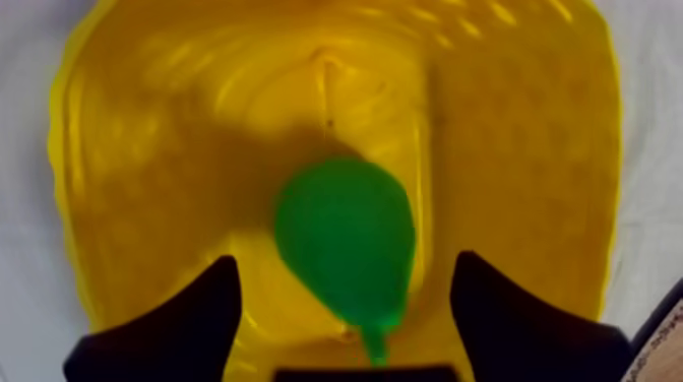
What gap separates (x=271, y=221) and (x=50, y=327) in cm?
20.4

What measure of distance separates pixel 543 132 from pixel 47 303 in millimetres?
329

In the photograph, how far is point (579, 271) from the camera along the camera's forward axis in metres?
0.135

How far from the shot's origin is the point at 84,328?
8.98 inches

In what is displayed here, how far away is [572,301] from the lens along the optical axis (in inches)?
5.48

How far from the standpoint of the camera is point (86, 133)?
107 millimetres

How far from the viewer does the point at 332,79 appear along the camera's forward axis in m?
0.199

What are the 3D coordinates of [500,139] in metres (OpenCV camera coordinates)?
(0.076, -0.026, 0.175)

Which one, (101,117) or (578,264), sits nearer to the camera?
(101,117)

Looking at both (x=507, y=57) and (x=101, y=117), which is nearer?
(x=101, y=117)

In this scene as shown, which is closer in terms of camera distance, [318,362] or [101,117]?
[101,117]

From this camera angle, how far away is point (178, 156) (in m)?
0.165

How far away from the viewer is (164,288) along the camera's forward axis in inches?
6.00

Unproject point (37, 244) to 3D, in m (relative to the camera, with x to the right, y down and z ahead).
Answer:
(-0.213, 0.036, 0.213)

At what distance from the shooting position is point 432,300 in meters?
0.240

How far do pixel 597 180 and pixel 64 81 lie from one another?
0.596ft

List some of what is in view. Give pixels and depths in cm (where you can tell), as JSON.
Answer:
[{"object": "green pear", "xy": [347, 239]}, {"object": "yellow basket", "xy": [508, 163], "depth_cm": 17.4}]

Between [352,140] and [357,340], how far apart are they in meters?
0.125
